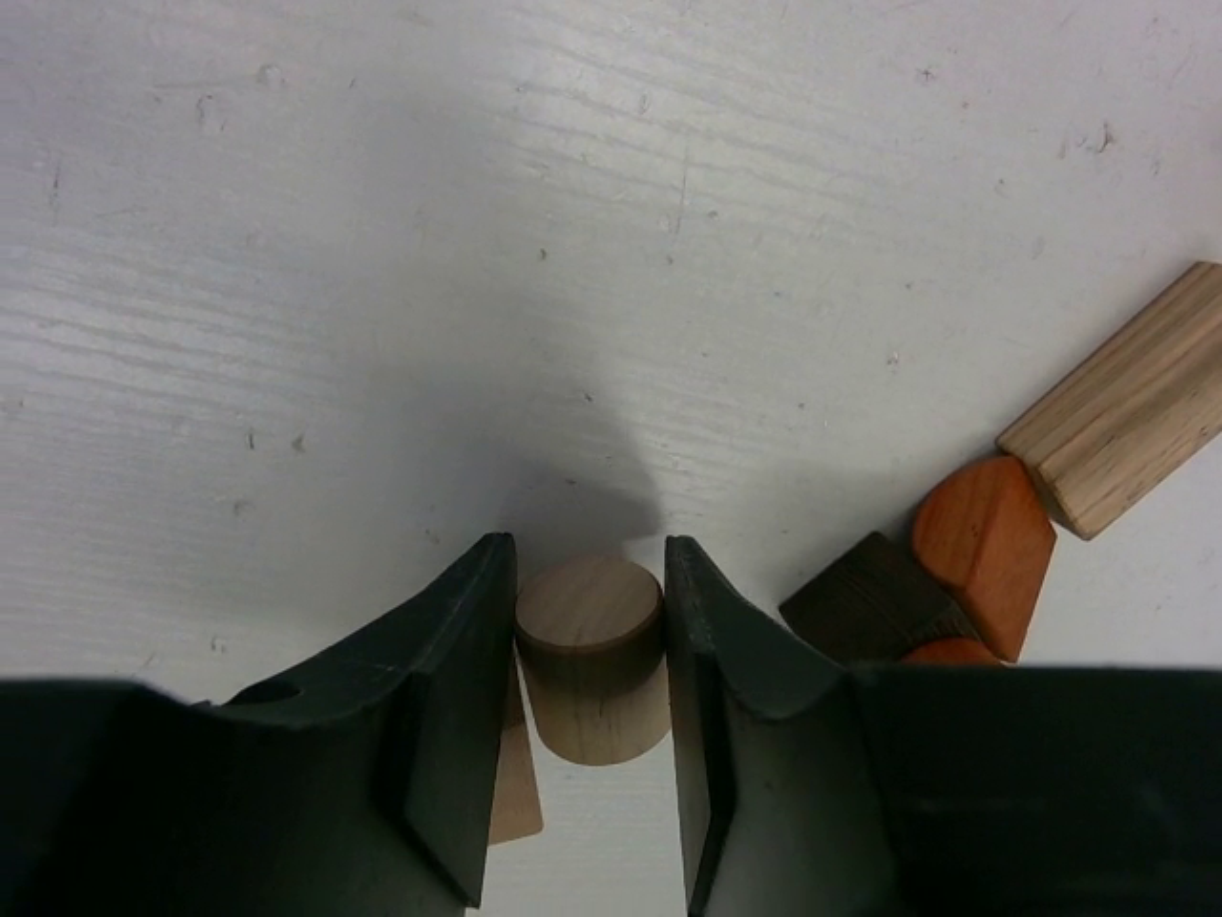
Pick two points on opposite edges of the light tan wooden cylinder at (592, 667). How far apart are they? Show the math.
Actual size ≈ 3.8 cm
Endpoints: (585, 559), (599, 765)
Size in the image = √((599 - 585)² + (765 - 559)²) = 206 px
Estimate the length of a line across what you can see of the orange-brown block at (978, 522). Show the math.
Actual size ≈ 3.3 cm
Endpoints: (945, 480), (1037, 595)
Size in the image = √((1037 - 945)² + (595 - 480)²) = 147 px
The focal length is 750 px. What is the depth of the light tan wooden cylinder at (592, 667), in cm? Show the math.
Distance = focal length × actual size / size in the image = 750 × 3.8 / 206 = 13.8 cm
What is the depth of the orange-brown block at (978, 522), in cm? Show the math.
Distance = focal length × actual size / size in the image = 750 × 3.3 / 147 = 16.8 cm
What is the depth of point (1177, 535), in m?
0.20
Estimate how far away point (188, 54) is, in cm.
10.6
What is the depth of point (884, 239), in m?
0.14
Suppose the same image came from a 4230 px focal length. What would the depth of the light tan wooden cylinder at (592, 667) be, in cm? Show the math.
Distance = focal length × actual size / size in the image = 4230 × 3.8 / 206 = 78.0 cm
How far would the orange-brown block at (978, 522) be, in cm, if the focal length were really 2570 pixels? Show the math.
Distance = focal length × actual size / size in the image = 2570 × 3.3 / 147 = 57.7 cm
